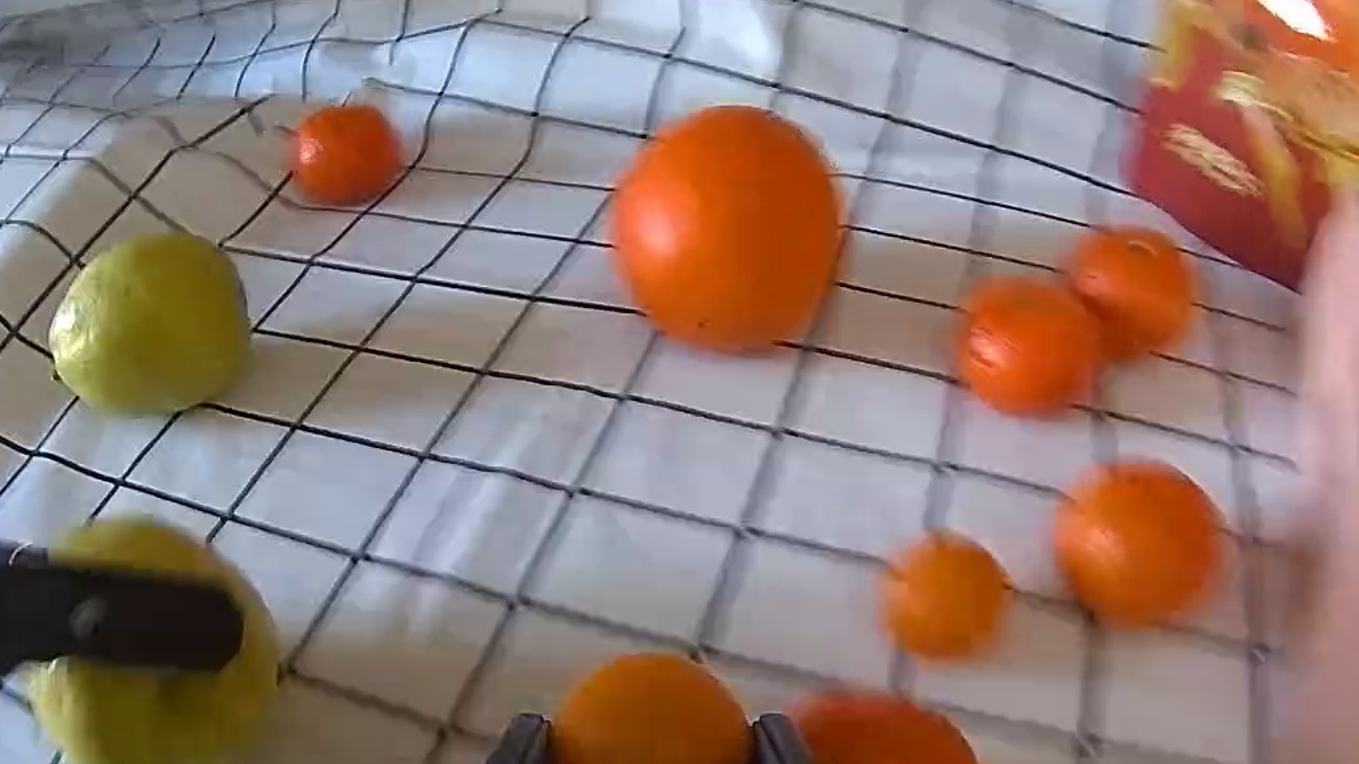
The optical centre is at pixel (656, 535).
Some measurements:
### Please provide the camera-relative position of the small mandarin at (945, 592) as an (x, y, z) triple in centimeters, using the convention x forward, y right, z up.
(21.4, 6.7, -1.9)

